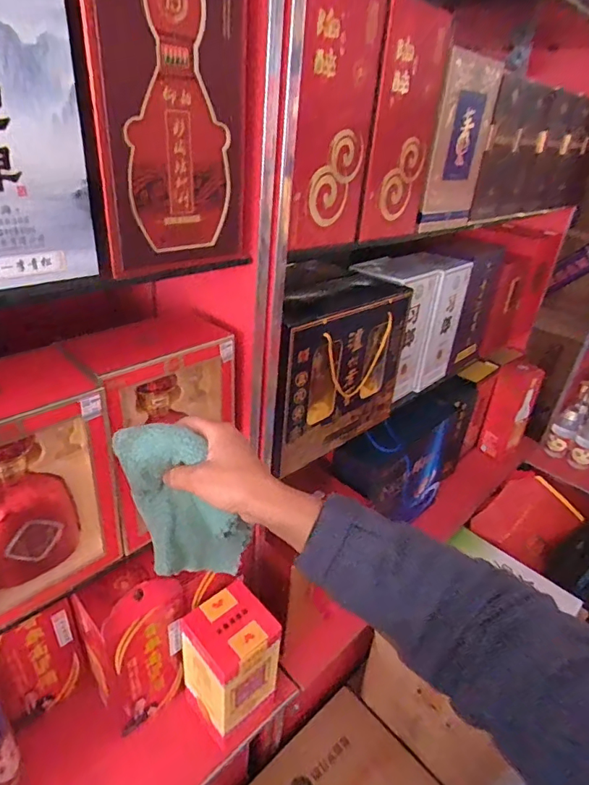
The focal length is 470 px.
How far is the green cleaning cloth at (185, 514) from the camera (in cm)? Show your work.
Edge pixels: (162, 423), (214, 573)
Real size ≈ 14.4 cm
Size in pixels = √((214 − 162)² + (573 − 423)²) = 159 px
Distance = focal length × real size ÷ size in pixels = 470 × 14.4 ÷ 159 = 42.6 cm
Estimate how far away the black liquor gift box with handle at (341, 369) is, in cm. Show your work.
Edge pixels: (312, 260), (291, 474)
Real size ≈ 37.9 cm
Size in pixels = √((312 − 291)² + (474 − 260)²) = 215 px
Distance = focal length × real size ÷ size in pixels = 470 × 37.9 ÷ 215 = 82.9 cm
